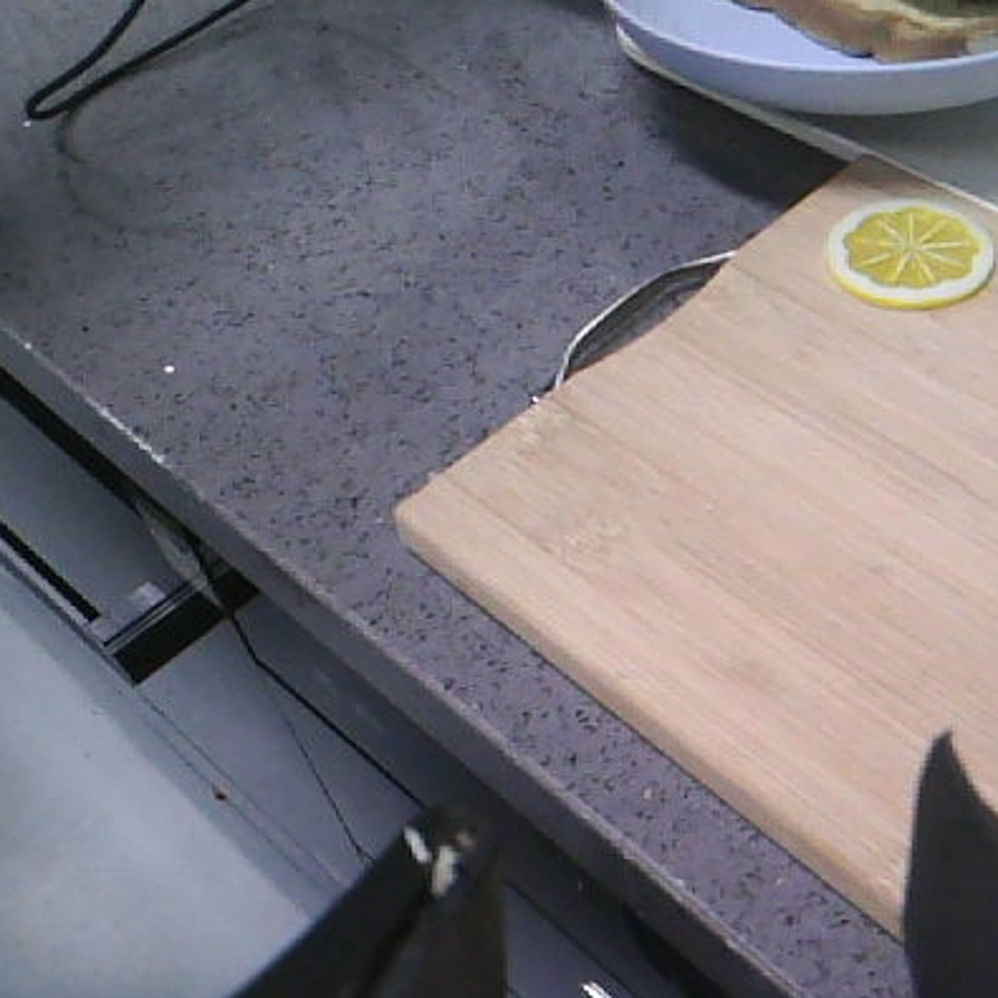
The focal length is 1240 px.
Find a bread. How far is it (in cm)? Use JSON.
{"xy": [890, 21], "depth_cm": 47.6}
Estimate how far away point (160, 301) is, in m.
0.462
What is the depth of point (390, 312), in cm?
45.6
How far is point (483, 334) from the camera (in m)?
0.447
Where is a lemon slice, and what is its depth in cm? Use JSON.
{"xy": [913, 253], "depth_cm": 43.7}
